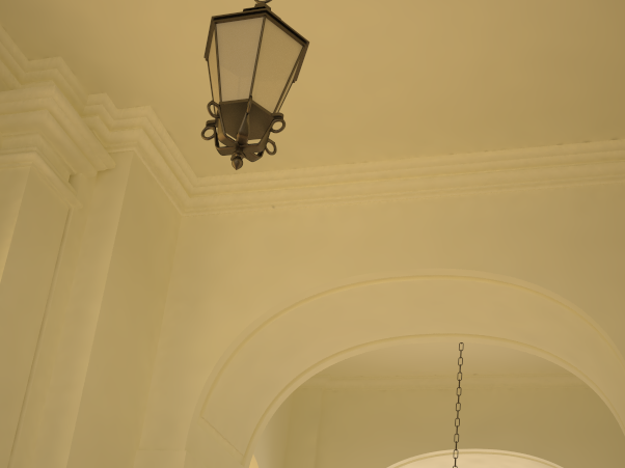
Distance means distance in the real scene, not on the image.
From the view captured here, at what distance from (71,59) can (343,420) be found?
6.36 m

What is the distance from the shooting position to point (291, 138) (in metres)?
7.97

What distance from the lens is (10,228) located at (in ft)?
22.0

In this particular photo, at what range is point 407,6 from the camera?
21.7 ft

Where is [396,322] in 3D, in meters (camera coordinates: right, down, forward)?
(0.78, 0.82, 8.48)

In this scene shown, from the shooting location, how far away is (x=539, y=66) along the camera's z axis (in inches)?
274

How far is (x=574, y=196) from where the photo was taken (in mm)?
7603

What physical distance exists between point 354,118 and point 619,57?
6.72 feet

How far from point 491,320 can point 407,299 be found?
79 cm

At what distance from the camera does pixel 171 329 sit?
26.3 ft

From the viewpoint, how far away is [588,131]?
24.6 feet

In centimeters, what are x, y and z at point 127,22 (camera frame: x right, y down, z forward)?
(-136, -152, 704)

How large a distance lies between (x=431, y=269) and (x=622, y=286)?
1512 millimetres

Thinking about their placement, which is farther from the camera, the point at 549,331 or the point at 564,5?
the point at 549,331

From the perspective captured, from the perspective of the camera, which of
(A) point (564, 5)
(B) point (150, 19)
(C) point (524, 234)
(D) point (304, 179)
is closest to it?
(A) point (564, 5)

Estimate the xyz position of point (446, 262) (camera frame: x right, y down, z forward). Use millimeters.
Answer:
(1110, 237, 7607)

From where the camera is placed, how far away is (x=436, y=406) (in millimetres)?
11725

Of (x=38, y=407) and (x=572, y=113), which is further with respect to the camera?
(x=572, y=113)

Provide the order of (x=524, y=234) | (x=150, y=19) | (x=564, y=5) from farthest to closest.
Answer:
(x=524, y=234)
(x=150, y=19)
(x=564, y=5)

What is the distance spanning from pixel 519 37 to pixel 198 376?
364 centimetres

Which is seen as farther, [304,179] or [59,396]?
[304,179]

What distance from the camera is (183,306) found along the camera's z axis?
8.12 meters

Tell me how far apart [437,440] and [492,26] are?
6.26m
